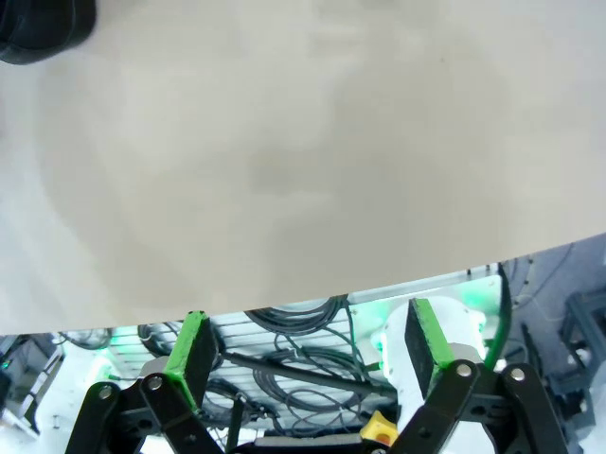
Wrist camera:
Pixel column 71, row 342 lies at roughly 27.4 inches from the camera.
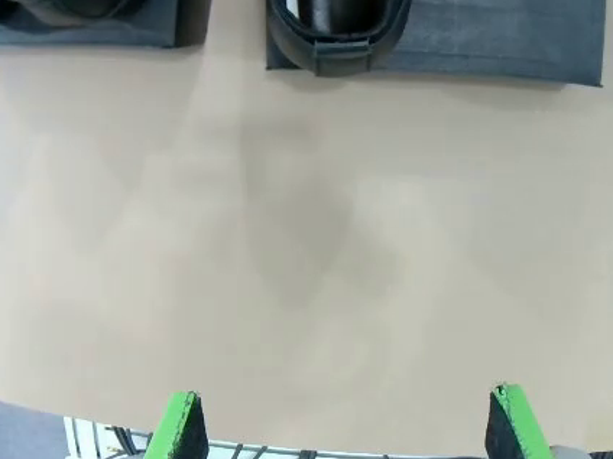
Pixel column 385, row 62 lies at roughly 11.7 inches from the camera.
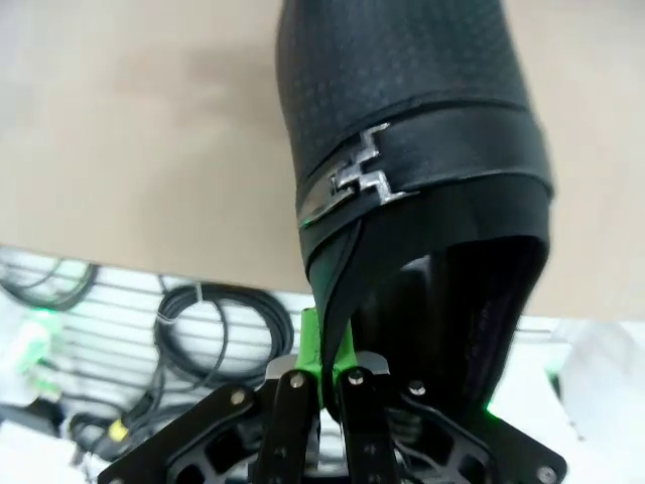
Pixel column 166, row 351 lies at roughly 17.2 inches from the camera.
